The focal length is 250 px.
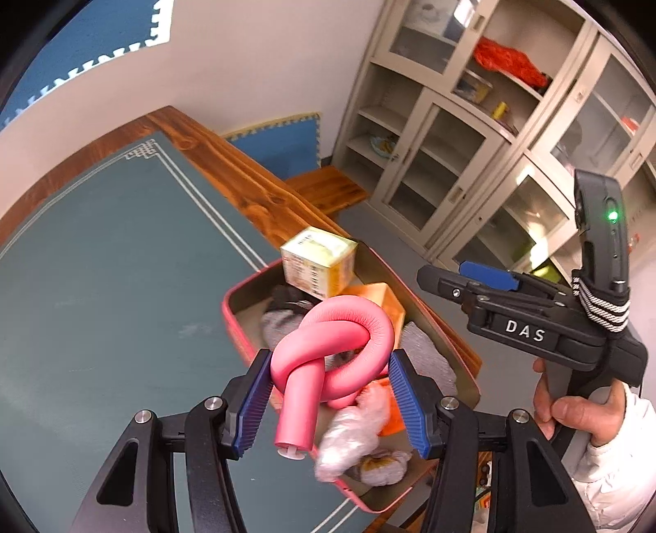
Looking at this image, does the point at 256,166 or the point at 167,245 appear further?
the point at 256,166

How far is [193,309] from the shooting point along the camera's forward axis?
0.255m

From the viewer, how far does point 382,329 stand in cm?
12.3

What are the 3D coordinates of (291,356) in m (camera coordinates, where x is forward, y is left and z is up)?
(0.104, 0.017, -0.029)

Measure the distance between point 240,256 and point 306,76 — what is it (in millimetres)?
977

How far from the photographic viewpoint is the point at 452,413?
2.69 inches

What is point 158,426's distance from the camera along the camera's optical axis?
0.060m

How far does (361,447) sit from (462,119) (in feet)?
4.027

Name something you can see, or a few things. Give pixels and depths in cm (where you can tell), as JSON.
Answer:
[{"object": "crumpled clear plastic bag", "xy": [355, 431]}, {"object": "teal table mat", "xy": [103, 287]}, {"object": "knotted pink foam tube", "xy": [334, 357]}, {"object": "pink-rimmed container", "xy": [236, 324], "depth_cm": 19.9}]

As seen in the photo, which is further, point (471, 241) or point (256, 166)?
point (471, 241)

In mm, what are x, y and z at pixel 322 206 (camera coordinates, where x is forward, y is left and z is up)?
(828, 29, 278)

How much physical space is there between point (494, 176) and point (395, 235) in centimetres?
70.8

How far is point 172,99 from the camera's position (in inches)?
18.94

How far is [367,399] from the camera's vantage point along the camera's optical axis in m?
0.195

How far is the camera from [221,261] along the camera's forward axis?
29.3 cm

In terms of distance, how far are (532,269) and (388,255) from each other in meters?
0.833

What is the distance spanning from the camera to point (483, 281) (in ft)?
0.658
